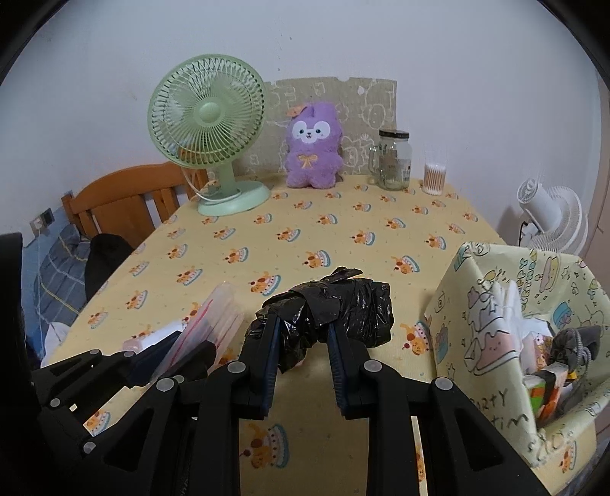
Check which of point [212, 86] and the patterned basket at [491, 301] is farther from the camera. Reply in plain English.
Point [212, 86] is further.
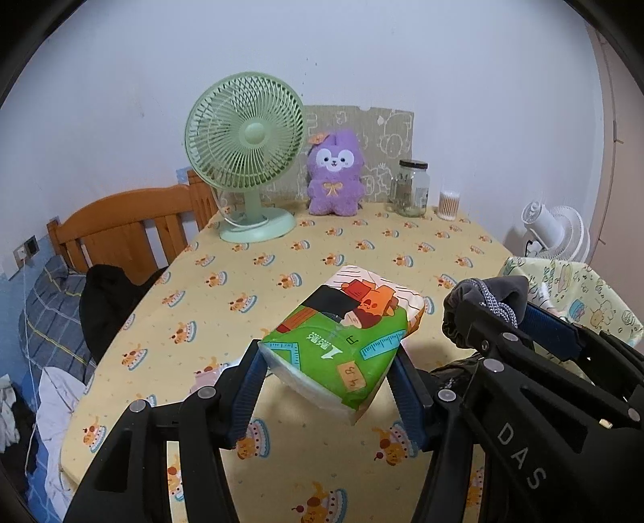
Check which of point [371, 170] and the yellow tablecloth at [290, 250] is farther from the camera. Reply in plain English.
Point [371, 170] is further.
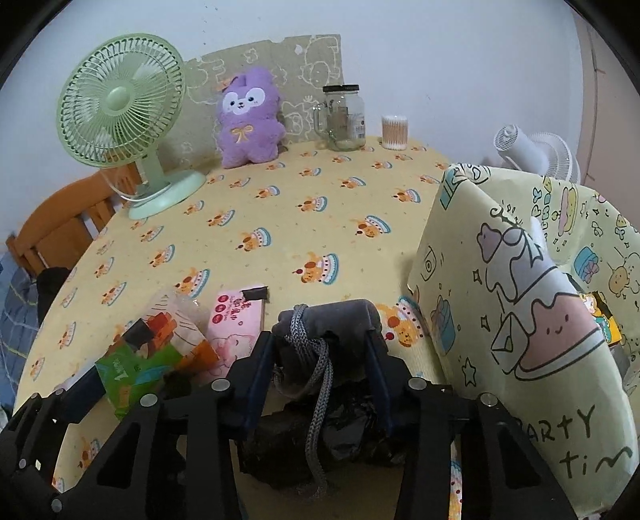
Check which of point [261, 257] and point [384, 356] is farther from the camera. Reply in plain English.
Point [261, 257] is further.
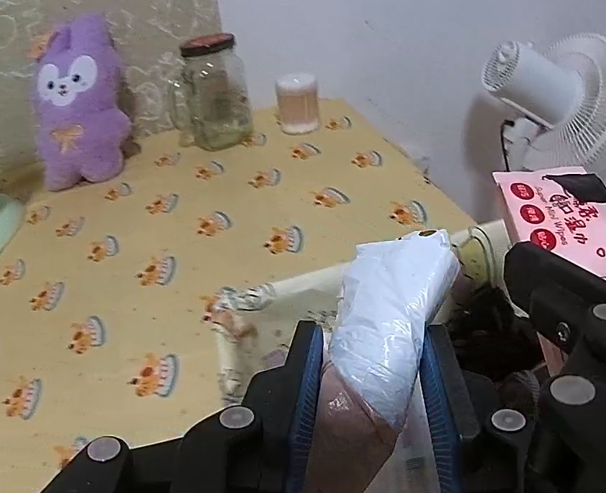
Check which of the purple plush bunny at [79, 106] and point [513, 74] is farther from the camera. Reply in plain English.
Point [513, 74] is further.
